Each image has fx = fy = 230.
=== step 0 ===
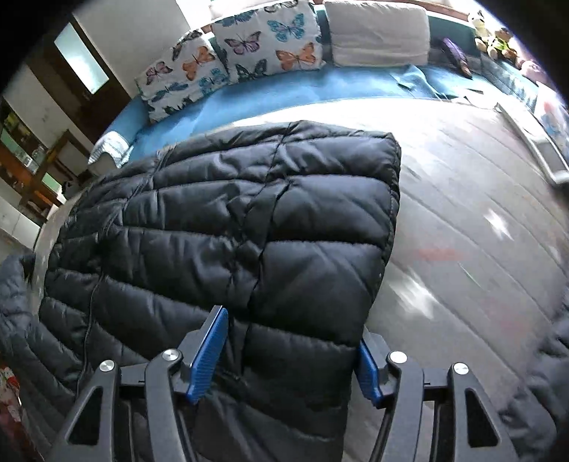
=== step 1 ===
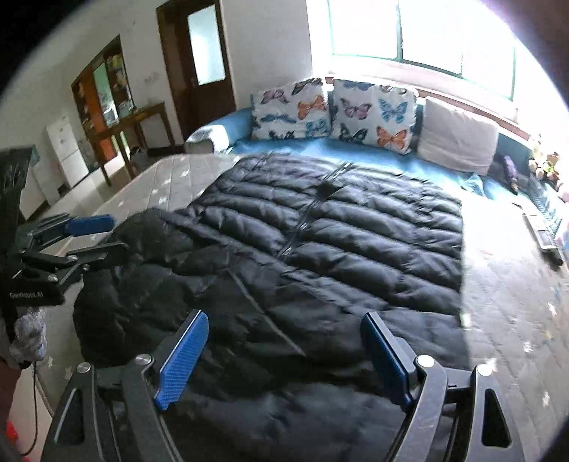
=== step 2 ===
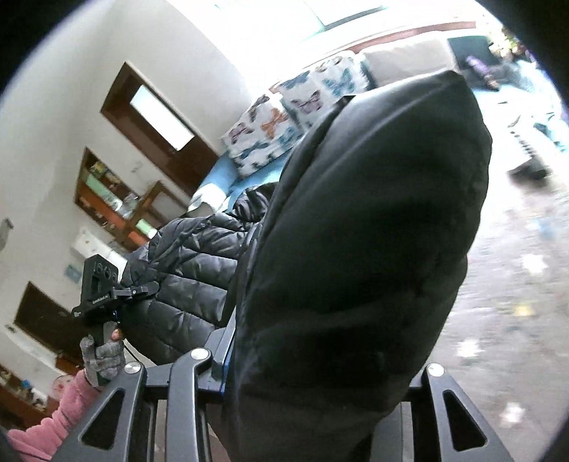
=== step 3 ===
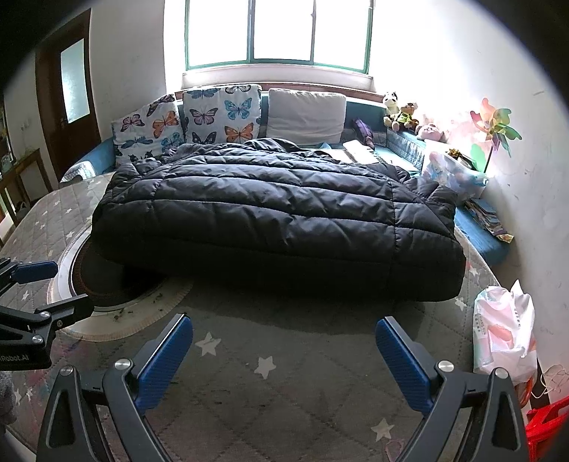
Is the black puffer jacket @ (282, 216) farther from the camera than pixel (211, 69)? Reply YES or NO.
NO.
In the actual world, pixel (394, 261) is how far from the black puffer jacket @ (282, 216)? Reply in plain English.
11.0 cm
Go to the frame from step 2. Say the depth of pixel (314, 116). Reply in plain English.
Depth: 145.3 cm.
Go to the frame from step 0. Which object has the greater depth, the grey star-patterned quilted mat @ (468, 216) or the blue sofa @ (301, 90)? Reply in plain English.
The blue sofa lies farther out.
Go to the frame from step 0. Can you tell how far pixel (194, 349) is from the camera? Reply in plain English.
7.5 cm, roughly.
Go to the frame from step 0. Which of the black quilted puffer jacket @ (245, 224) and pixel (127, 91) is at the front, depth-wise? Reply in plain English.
Pretty sure it's the black quilted puffer jacket @ (245, 224).
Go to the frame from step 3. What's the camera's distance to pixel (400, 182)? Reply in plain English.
I'd say 27.9 cm.
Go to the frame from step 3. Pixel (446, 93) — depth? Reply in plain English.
It's about 111.3 cm away.
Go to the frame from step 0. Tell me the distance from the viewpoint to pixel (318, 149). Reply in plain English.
It's roughly 14.3 cm from the lens.
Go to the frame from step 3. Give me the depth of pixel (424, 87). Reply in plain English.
About 132.6 cm.
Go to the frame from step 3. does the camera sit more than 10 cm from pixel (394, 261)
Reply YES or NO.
YES.
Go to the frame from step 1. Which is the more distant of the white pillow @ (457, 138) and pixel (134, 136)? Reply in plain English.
Pixel (134, 136), I'd say.
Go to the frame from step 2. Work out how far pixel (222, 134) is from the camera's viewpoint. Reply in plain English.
The depth is 201.5 cm.
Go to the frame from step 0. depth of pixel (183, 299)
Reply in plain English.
12.1 cm or so.
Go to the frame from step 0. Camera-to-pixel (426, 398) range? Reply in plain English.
Depth: 5.6 cm.
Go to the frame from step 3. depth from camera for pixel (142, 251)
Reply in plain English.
21.7 cm.
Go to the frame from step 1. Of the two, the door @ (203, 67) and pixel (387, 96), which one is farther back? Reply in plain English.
That would be the door @ (203, 67).
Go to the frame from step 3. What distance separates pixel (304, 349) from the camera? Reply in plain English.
Pixel (304, 349) sits about 19.1 cm away.
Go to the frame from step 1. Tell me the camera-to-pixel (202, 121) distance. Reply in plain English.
Depth: 230.8 cm.
